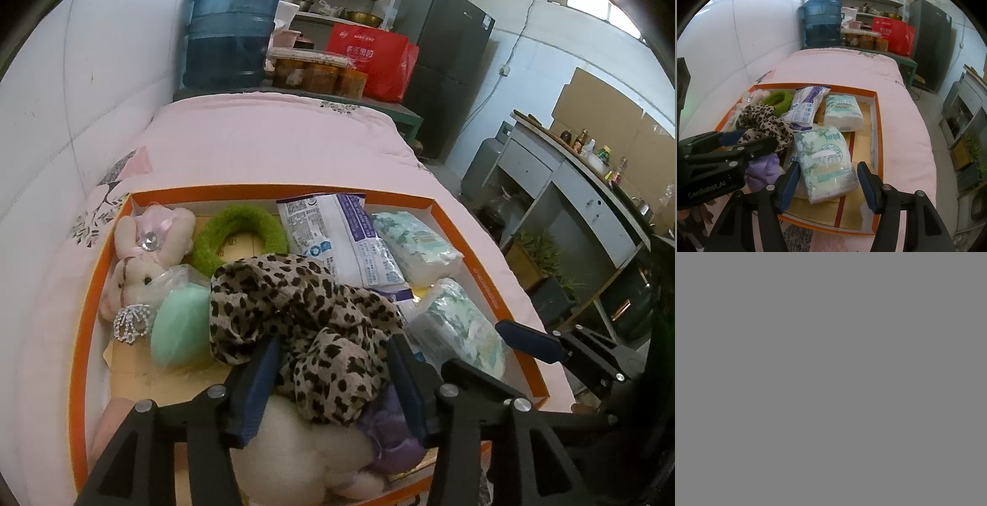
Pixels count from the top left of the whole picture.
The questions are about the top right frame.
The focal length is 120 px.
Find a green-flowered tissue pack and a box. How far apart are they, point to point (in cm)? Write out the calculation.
Green-flowered tissue pack: at (824, 159), depth ≈ 11.4 cm
Box: at (878, 136), depth ≈ 15.6 cm
Gap across the image ≈ 7.6 cm
Depth gap = 15.6 − 11.4 = 4.2 cm
Straight-line distance = √(gap across the image² + depth gap²) = √(7.6² + 4.2²) = 8.7 cm
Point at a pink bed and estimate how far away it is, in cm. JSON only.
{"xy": [841, 66], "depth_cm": 37.1}
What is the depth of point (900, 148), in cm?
16.9
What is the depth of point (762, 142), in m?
0.110
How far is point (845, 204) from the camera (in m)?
0.121
